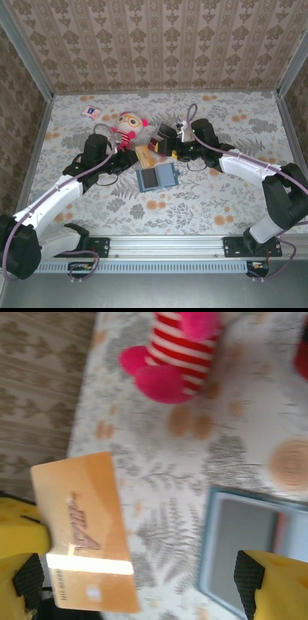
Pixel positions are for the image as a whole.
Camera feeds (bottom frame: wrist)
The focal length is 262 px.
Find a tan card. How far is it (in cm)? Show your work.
Pixel: (84, 532)
Endpoints: (70, 458), (98, 611)
Apparent size = √((98 - 70)² + (611 - 458)²) = 156 px
Physical size ≈ 8.6 cm
Depth = focal length × physical size / apparent size = 262 × 8.6 / 156 = 14.4 cm
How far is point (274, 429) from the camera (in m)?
0.215
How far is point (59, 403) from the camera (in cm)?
64.7
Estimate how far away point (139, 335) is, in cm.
41.3
